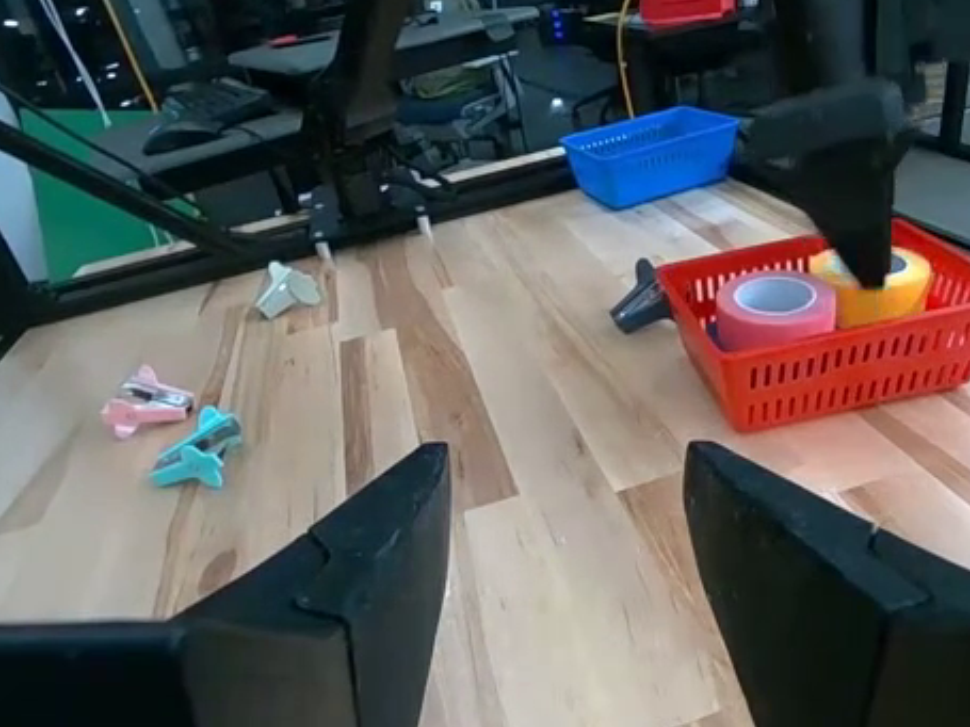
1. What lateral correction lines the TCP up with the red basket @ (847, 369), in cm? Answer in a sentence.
The lateral move that lines the hand up with the red basket @ (847, 369) is 15.7 cm to the right.
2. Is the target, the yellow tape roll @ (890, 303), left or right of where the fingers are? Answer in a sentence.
The lateral correction needed for the yellow tape roll @ (890, 303) is to the right.
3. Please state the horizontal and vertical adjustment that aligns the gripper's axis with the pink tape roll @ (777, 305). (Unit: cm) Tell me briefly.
Go 13.2 cm to the right and 5.1 cm down.
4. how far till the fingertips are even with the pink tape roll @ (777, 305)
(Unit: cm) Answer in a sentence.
In the gripper's forward direction, the gap from the tips to the pink tape roll @ (777, 305) measures 25.8 cm.
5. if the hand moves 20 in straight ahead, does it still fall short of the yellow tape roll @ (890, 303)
no
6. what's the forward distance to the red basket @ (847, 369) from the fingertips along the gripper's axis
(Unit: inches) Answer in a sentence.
In the gripper's forward direction, the gap from the tips to the red basket @ (847, 369) measures 8.7 in.
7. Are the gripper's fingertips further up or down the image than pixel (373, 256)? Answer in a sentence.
The gripper's fingertips are further down in the image.
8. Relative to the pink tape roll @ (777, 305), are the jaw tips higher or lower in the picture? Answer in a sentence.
In the picture, the jaw tips appear lower than the pink tape roll @ (777, 305).
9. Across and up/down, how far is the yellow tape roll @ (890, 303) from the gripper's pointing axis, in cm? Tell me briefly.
You'd move 18.7 cm to the right and 4.6 cm down.
